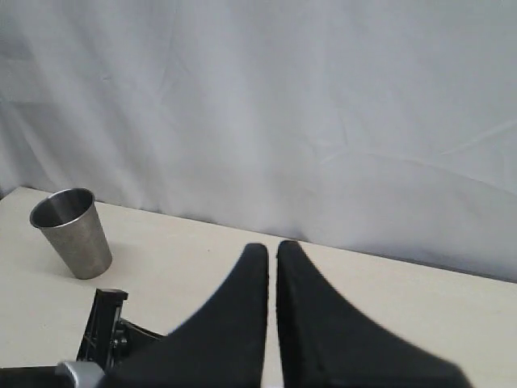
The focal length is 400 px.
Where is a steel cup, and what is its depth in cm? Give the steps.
Position in the image: (72, 233)
Opposite edges: (51, 196), (109, 265)
Size in the image = √((109 − 51)² + (265 − 196)²) = 90 px
True size ≈ 13.8 cm
Distance = focal length × true size / size in the image = 400 × 13.8 / 90 = 61.3 cm
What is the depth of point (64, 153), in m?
0.732
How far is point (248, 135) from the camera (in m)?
0.567
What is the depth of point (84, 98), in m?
0.635
